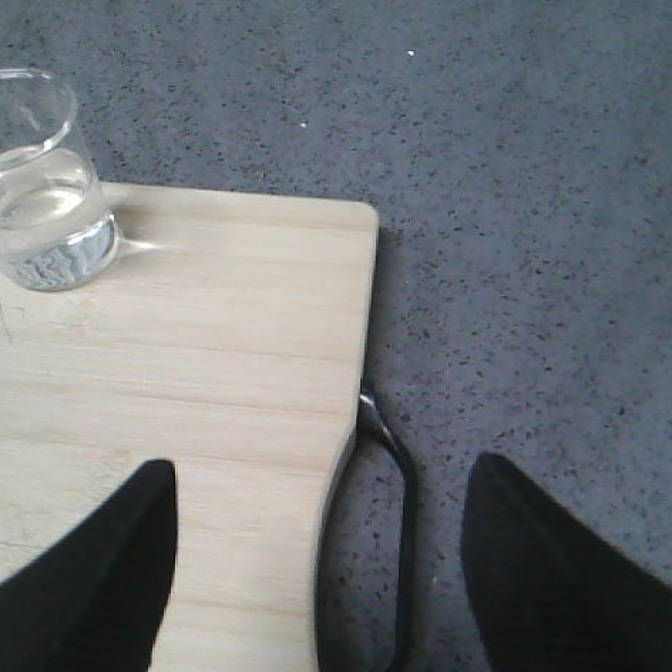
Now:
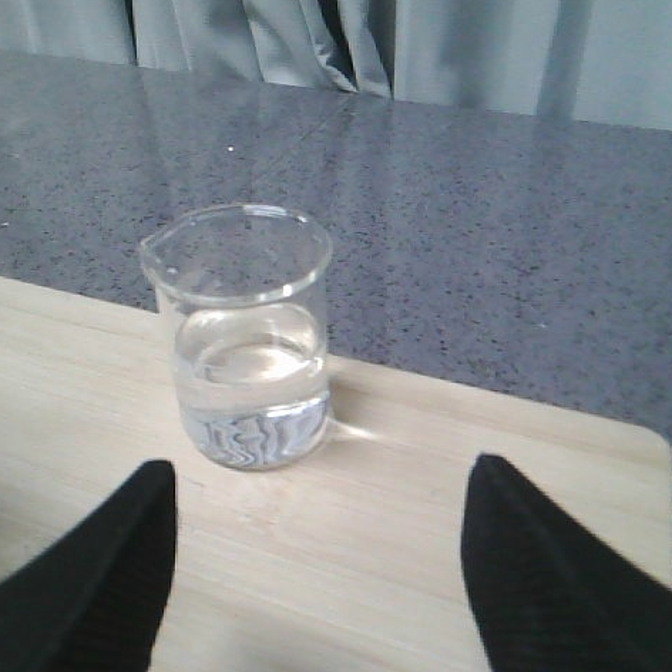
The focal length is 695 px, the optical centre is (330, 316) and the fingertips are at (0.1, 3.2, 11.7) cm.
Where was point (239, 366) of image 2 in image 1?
[31, 211]
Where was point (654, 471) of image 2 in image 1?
[363, 234]
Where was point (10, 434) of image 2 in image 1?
out of view
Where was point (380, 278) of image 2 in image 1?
[163, 99]
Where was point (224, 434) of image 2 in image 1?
[32, 268]
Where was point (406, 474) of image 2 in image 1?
[184, 271]
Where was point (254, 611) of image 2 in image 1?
[77, 385]
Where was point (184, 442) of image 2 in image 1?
[1, 278]
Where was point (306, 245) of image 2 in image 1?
[56, 99]
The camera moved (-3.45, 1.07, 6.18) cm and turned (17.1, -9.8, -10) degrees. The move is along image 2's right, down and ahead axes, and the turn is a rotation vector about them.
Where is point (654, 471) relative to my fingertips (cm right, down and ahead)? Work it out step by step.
Same point in image 1: (363, 234)
Lens distortion: small
Corrected for the turn = (363, 234) rotated by (-17.1, 9.8, 10) degrees = (481, 461)
Shift in x = 481 - 654 = -173 px
Pixels from centre = 481 - 330 = 151 px
Depth = (focal length * move right - pixels from centre * move ahead) / shift = (695 * (-3.45) - 151 * 6.18) / (-173) = (-2397.75 - 933.18) / (-173) = -3330.93 / (-173) = 19.3 cm
Right of the camera: about 8.8 cm
Down from the camera: about 4.2 cm
Offset = (right, down, depth) - fingertips = (8.8, 4.2, 19.3) - (0.1, 3.2, 11.7) = (8.7, 1.0, 7.6) cm
Between the fingers? no
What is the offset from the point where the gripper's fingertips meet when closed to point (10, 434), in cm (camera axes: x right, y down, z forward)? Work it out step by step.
Same point in image 1: out of view, so can't triangulate
Depth: about 21.1 cm
Right of the camera = (x - centre x) * depth / focal length = (10 - 330) * 21.1 / 695 = -9.7 cm
Down from the camera = (y - centre y) * depth / focal length = (434 - 316) * 21.1 / 695 = 3.6 cm
Offset = (right, down, depth) - fingertips = (-9.7, 3.6, 21.1) - (0.1, 3.2, 11.7) = (-9.8, 0.4, 9.4) cm
Between the fingers? no
